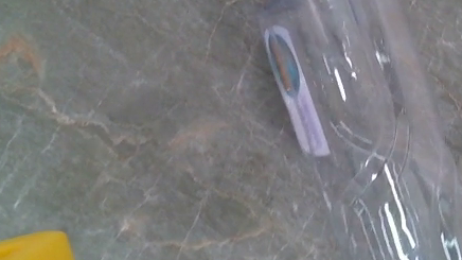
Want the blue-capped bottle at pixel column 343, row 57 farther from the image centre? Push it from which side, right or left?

left

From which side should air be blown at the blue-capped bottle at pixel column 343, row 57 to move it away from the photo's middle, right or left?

left

